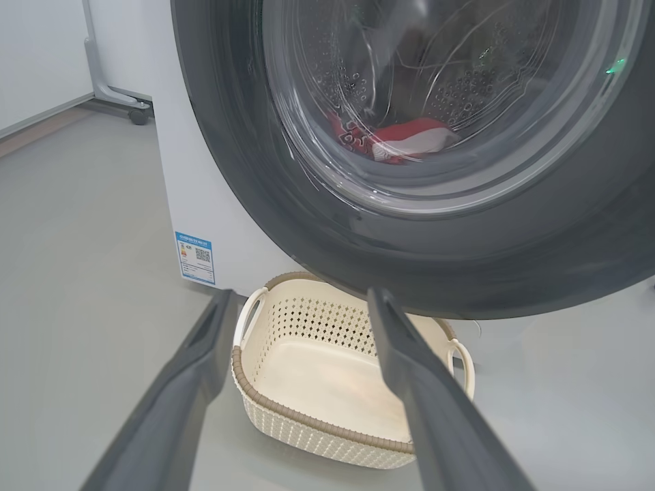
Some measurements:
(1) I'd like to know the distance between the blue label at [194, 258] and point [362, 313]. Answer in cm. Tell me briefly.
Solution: Close to 25.1 centimeters.
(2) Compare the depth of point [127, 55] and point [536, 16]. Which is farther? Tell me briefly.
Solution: Point [127, 55] lies farther out.
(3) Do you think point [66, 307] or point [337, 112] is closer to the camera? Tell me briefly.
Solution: Point [337, 112] is nearer the lens.
